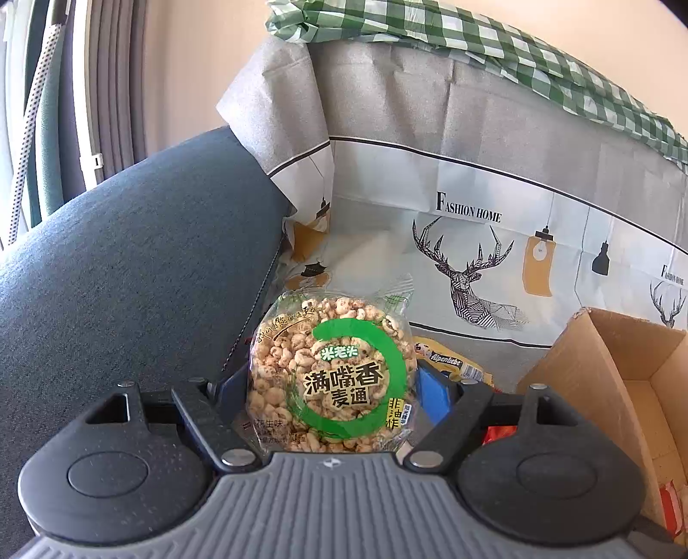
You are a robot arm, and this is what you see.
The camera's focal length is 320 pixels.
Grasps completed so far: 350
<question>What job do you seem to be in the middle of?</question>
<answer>Picking up packaged snacks</answer>
<question>Is it the deer-print cloth seen at (x=469, y=262) or the dark blue armrest seen at (x=129, y=275) that's farther from the camera?</question>
<answer>the deer-print cloth</answer>
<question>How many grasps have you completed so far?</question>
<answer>I have completed 350 grasps so far.</answer>
<question>Estimate how far from the lens the spot at (x=430, y=444) is.</question>
<answer>2.6 inches</answer>
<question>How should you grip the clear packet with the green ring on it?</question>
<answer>Close on it gently and evenly so that the contents aren't crushed and the wrapper doesn't tear.</answer>
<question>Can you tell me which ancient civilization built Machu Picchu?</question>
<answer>The Inca</answer>
<question>Is the spot at (x=472, y=114) nearer the camera than the spot at (x=451, y=390), or is it the reverse?</question>
<answer>the spot at (x=451, y=390)</answer>
<question>From the camera, how far is the spot at (x=292, y=392)?</question>
<answer>4.9 inches</answer>
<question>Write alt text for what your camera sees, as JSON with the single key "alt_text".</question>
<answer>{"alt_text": "A robot gripper in front of a round, clear-wrapped puffed snack, with a dark blue armrest, a deer-print cloth and an open cardboard box around it."}</answer>
